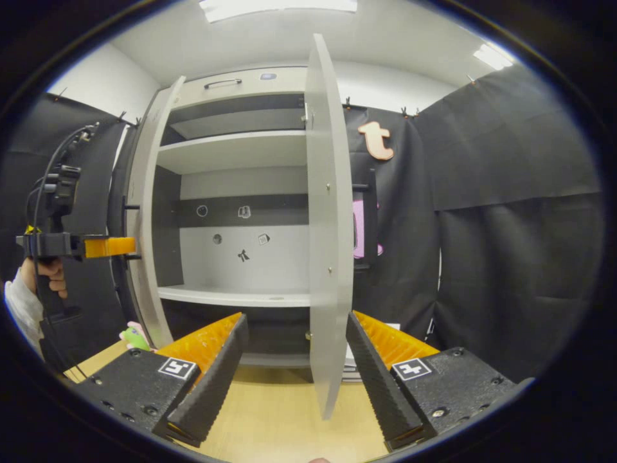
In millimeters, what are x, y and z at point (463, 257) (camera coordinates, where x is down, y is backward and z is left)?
(51, -300, -287)

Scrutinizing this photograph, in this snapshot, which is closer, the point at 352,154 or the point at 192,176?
the point at 192,176

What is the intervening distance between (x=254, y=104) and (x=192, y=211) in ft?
0.578

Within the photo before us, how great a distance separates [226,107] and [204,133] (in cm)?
7.8

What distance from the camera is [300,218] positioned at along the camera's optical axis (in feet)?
0.856

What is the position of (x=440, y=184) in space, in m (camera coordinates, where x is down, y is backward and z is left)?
(-0.105, -0.337, -0.262)

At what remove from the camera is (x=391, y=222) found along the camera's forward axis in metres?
0.360

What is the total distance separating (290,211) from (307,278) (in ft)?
0.331

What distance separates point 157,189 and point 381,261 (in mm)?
372

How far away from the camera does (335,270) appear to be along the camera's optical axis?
7.2cm

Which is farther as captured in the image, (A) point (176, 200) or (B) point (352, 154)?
(B) point (352, 154)

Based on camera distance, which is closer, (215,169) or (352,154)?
(215,169)

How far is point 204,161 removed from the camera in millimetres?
202

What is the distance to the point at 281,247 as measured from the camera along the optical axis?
260 millimetres

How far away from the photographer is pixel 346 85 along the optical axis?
0.377 meters

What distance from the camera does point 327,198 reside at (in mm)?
82

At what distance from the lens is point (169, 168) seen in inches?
7.94
